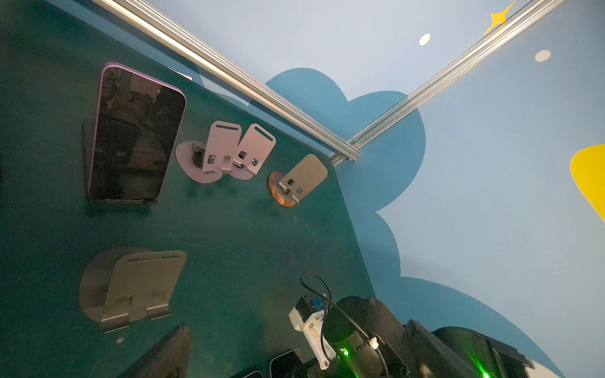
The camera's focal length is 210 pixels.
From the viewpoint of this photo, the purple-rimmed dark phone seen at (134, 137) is 223 mm away.
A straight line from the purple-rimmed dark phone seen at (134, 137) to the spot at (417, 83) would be 719 mm long.
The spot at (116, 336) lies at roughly 225 mm from the camera.
